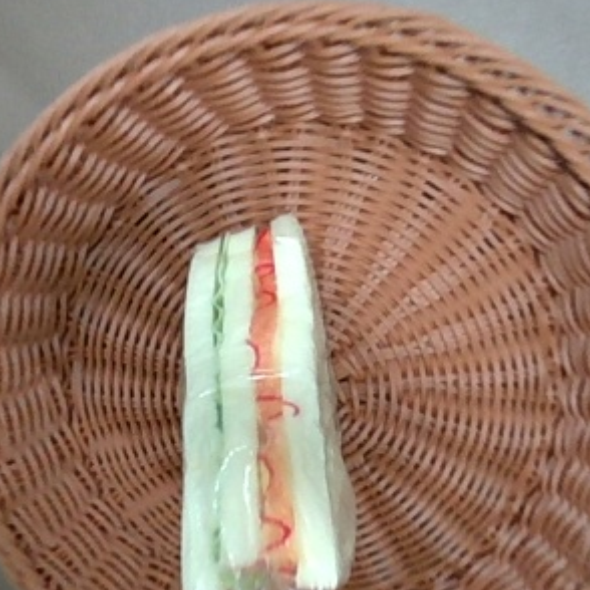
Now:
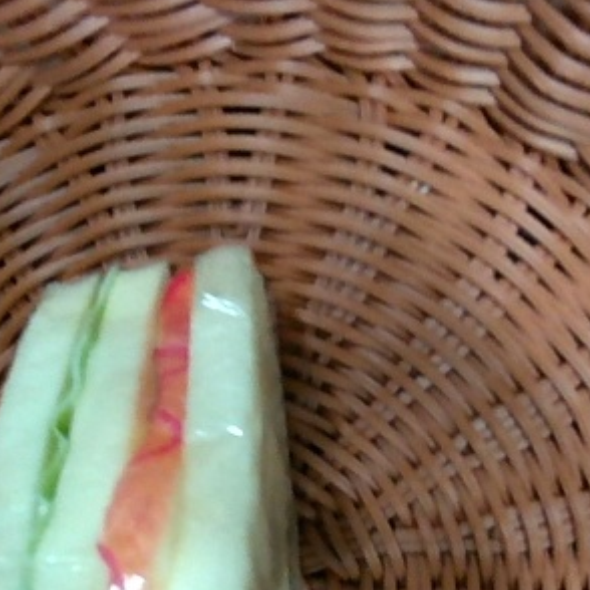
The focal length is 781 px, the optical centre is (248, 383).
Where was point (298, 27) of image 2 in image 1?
[306, 108]
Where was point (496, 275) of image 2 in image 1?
[414, 216]
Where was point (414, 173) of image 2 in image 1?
[369, 171]
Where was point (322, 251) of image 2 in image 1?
[329, 213]
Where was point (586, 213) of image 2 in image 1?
[456, 181]
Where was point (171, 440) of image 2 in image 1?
[272, 299]
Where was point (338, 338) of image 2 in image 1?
[341, 255]
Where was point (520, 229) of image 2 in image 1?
[424, 192]
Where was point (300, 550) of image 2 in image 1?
[333, 366]
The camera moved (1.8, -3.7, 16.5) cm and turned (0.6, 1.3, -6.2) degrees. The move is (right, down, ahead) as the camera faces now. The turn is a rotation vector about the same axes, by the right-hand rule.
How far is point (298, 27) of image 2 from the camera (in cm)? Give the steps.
Match in image 1: (306, 108)
Lens distortion: small
Corrected for the turn = (306, 108) rotated by (-0.6, -1.3, 6.2) degrees = (317, 125)
Parallax in y = 125 - 27 = 98 px
Pixels from centre = 125 - 383 = -258 px
Depth = (focal length * move down - pixels from centre * move ahead) / parallax = (781 * (-3.7) - (-258) * 16.5) / 98 = (-2889.7 - (-4257)) / 98 = 1367.3 / 98 = 14.0 cm
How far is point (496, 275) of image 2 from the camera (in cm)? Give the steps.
Match in image 1: (414, 216)
Lens distortion: small
Corrected for the turn = (414, 216) rotated by (-0.6, -1.3, 6.2) degrees = (412, 243)
Parallax in x = 412 - 496 = -84 px
Pixels from centre = 412 - 248 = 164 px
Depth = (focal length * move right - pixels from centre * move ahead) / parallax = (781 * 1.8 - 164 * 16.5) / (-84) = (1405.8 - 2706) / (-84) = -1300.2 / (-84) = 15.5 cm
